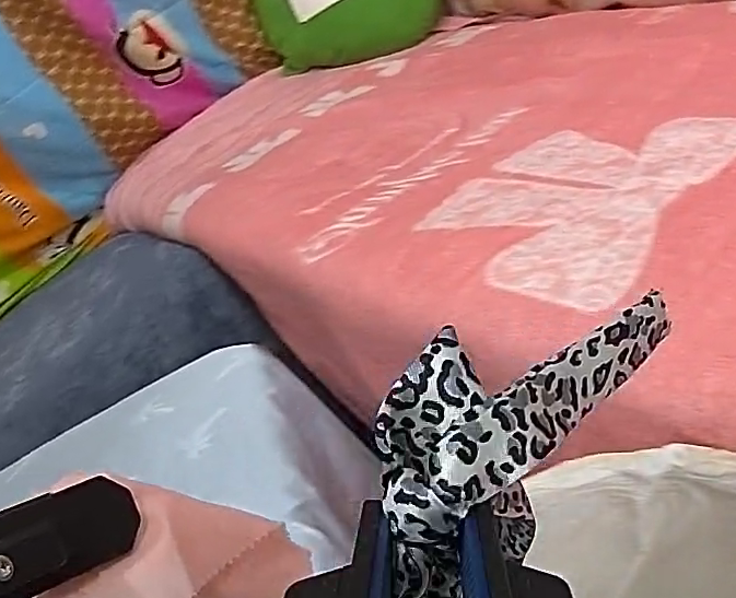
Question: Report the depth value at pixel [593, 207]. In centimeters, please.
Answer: The camera is separated from pixel [593, 207] by 47.4 centimeters.

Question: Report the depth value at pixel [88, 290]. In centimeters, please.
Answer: The camera is separated from pixel [88, 290] by 98.7 centimeters.

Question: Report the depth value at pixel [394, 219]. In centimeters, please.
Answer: The camera is separated from pixel [394, 219] by 58.2 centimeters.

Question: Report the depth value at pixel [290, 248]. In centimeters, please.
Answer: The camera is separated from pixel [290, 248] by 63.3 centimeters.

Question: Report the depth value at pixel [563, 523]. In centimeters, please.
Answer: The camera is separated from pixel [563, 523] by 33.0 centimeters.

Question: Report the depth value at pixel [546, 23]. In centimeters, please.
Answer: The camera is separated from pixel [546, 23] by 96.3 centimeters.

